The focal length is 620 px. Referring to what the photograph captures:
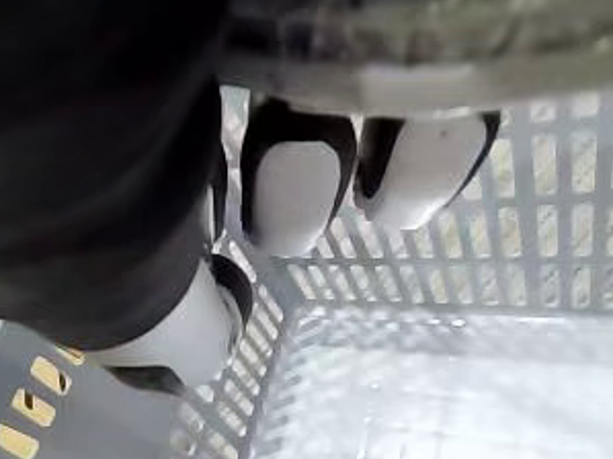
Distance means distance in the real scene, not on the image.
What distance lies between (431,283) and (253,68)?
307 millimetres

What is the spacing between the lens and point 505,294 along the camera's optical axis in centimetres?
35.6

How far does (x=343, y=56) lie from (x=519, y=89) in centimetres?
1.7

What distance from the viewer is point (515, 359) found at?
347 millimetres

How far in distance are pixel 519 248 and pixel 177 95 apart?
0.296 meters

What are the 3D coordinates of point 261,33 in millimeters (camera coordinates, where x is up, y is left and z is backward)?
(21, 5, -69)

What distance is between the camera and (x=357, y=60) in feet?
0.222

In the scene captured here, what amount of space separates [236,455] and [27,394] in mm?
156

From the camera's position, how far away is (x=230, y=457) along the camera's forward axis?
341 mm

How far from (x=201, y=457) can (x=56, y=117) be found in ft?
0.990

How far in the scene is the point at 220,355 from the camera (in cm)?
11.2

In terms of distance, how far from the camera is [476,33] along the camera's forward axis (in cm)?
6.4

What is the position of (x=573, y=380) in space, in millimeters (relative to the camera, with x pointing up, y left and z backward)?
(-73, -124, -333)

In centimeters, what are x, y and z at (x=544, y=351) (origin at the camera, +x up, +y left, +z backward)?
(-6.2, -11.6, -34.7)

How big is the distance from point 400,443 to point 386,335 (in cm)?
6.4

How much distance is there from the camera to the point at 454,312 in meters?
0.374

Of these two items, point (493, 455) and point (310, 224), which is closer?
point (310, 224)

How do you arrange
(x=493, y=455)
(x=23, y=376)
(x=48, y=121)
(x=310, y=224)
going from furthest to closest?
(x=493, y=455)
(x=23, y=376)
(x=310, y=224)
(x=48, y=121)

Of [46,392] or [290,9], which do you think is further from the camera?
[46,392]

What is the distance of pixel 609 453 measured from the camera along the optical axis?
0.308 meters

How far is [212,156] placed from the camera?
7.6 centimetres

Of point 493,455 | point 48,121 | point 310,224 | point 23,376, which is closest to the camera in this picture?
point 48,121

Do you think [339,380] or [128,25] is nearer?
[128,25]
